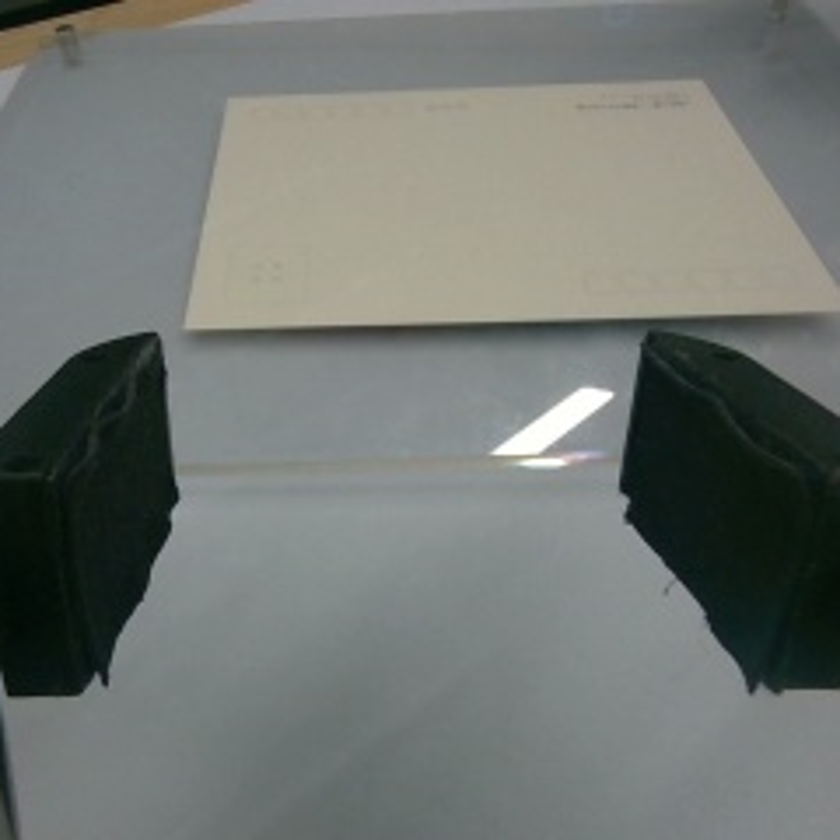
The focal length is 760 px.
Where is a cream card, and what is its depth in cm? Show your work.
Location: (561, 201)
Edge pixels: (208, 214), (774, 195)
Span in the image = sqrt((774 - 208)**2 + (214 - 195)**2) = 566 px
True span ~ 19.5 cm
Distance from the camera = focal length * true span / span in the image = 760 * 19.5 / 566 = 26.2 cm
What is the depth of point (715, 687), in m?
0.145
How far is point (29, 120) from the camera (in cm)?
30.2
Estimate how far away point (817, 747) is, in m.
0.137
